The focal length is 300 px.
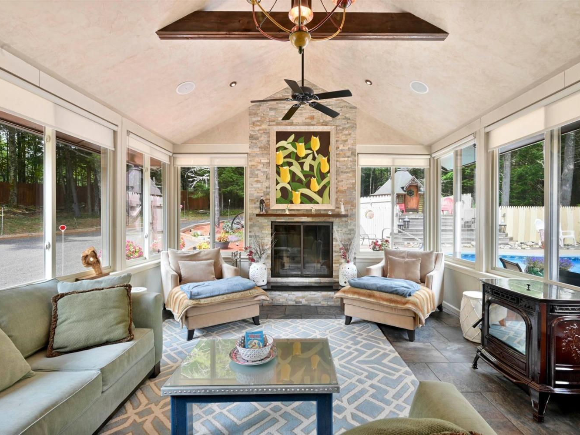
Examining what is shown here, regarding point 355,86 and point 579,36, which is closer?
point 579,36

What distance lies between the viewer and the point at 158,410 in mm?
2121

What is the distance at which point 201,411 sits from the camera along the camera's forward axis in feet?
6.82

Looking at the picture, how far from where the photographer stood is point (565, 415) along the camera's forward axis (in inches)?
76.4

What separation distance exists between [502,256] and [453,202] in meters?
1.21

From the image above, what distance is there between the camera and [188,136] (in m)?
5.04

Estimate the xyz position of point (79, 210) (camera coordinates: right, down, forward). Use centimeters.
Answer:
(-213, -7, 312)

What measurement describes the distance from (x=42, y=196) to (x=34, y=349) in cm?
136

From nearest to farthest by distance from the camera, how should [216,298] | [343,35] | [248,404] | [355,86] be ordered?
[248,404], [343,35], [216,298], [355,86]

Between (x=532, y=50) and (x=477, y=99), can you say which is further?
(x=477, y=99)

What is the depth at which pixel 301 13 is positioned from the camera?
1.78 m

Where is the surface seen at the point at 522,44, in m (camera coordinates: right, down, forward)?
(1.88, -1.40, 2.31)

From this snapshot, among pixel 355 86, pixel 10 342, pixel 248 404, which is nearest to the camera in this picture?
pixel 10 342

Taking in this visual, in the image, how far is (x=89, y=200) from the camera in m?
3.27

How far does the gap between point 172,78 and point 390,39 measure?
2.34 m

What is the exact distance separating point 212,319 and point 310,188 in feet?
8.56

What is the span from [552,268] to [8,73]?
477cm

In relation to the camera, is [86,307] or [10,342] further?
[86,307]

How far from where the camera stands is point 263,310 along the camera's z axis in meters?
4.47

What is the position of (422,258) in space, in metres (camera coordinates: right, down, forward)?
(1.86, 0.57, 4.06)

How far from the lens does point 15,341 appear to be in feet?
6.24

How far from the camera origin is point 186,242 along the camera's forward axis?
5.26 metres

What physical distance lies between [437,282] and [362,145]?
253 centimetres
